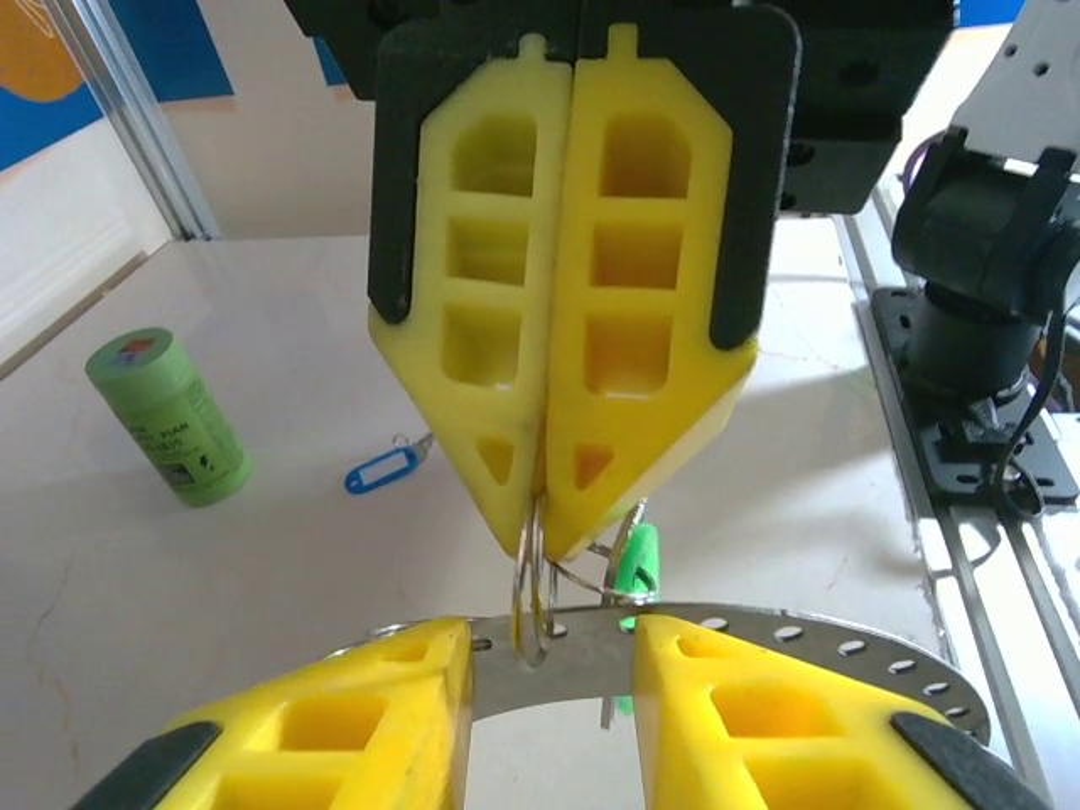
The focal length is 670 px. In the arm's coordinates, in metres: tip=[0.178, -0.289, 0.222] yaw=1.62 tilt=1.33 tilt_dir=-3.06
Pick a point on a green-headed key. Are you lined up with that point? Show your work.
Green-headed key: at (637, 557)
Going straight down, the gripper lands at: (552, 651)
Offset right in the picture ≈ 0.014 m
Offset up in the picture ≈ 0.017 m
Picture right, in the arm's axes = (cos(yaw), sin(yaw)) = (cos(1.62), sin(1.62)) = (-0.049, 0.999)
Picture up, in the arm's axes = (-sin(yaw), cos(yaw)) = (-0.999, -0.049)
Move = offset right × picture right + offset up × picture up = 0.014 × (-0.049, 0.999) + 0.017 × (-0.999, -0.049) = (-0.018, 0.013) m
Goal = tip + move = (0.178, -0.289) + (-0.018, 0.013) = (0.160, -0.276) m
Length of the move = √((-0.018)² + 0.013²) = 0.022 m
Lined up (within 0.02 m)? 0.022 ≥ 0.02, so no
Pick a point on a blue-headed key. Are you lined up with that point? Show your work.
Blue-headed key: at (380, 469)
Going straight down, the gripper lands at: (552, 651)
Offset right in the picture ≈ -0.137 m
Offset up in the picture ≈ 0.250 m
Picture right, in the arm's axes = (cos(yaw), sin(yaw)) = (cos(1.62), sin(1.62)) = (-0.049, 0.999)
Picture up, in the arm's axes = (-sin(yaw), cos(yaw)) = (-0.999, -0.049)
Move = offset right × picture right + offset up × picture up = -0.137 × (-0.049, 0.999) + 0.250 × (-0.999, -0.049) = (-0.243, -0.149) m
Goal = tip + move = (0.178, -0.289) + (-0.243, -0.149) = (-0.065, -0.438) m
Length of the move = √((-0.243)² + (-0.149)²) = 0.285 m
Lined up (within 0.02 m)? 0.285 ≥ 0.02, so no
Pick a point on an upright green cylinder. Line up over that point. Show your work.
Upright green cylinder: at (169, 417)
Going straight down, the gripper lands at: (552, 651)
Offset right in the picture ≈ -0.238 m
Offset up in the picture ≈ 0.238 m
Picture right, in the arm's axes = (cos(yaw), sin(yaw)) = (cos(1.62), sin(1.62)) = (-0.049, 0.999)
Picture up, in the arm's axes = (-sin(yaw), cos(yaw)) = (-0.999, -0.049)
Move = offset right × picture right + offset up × picture up = -0.238 × (-0.049, 0.999) + 0.238 × (-0.999, -0.049) = (-0.226, -0.249) m
Goal = tip + move = (0.178, -0.289) + (-0.226, -0.249) = (-0.048, -0.538) m
Length of the move = √((-0.226)² + (-0.249)²) = 0.336 m
Already lined up (within 0.02 m)? 0.336 ≥ 0.02, so no
